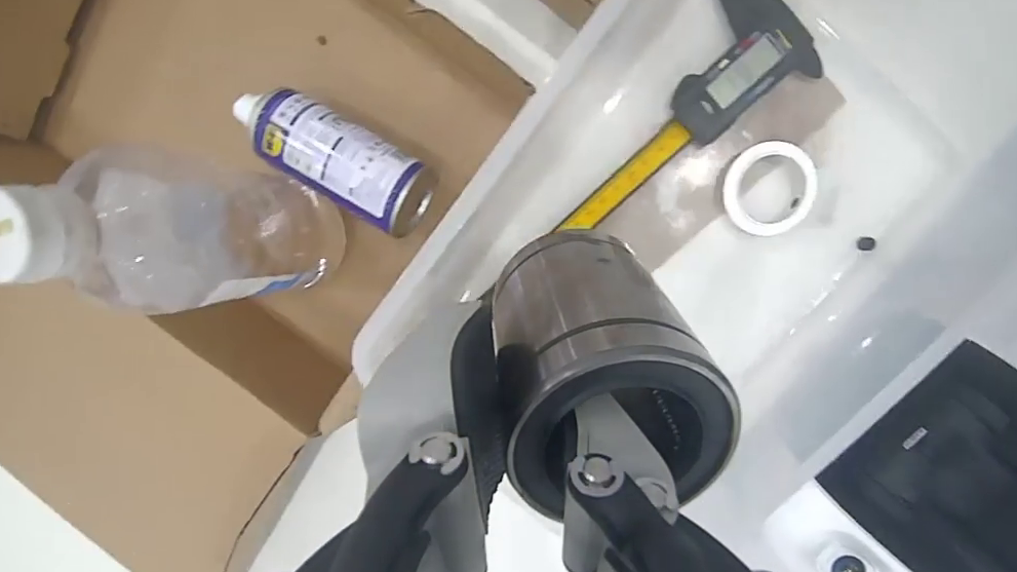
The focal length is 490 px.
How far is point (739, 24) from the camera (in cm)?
24.7
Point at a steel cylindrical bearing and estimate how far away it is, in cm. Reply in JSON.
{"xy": [604, 368], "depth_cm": 10.7}
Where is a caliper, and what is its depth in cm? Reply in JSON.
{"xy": [742, 75], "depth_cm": 24.7}
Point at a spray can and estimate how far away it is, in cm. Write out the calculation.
Location: (334, 157)
Edges: (312, 188), (351, 121)
Apparent size = sqrt((351 - 312)^2 + (188 - 121)^2) = 78 px
True size: about 4.2 cm
Distance from the camera = focal length * true size / apparent size = 490 * 4.2 / 78 = 26.4 cm
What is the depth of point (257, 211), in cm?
22.6
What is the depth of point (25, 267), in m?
0.140
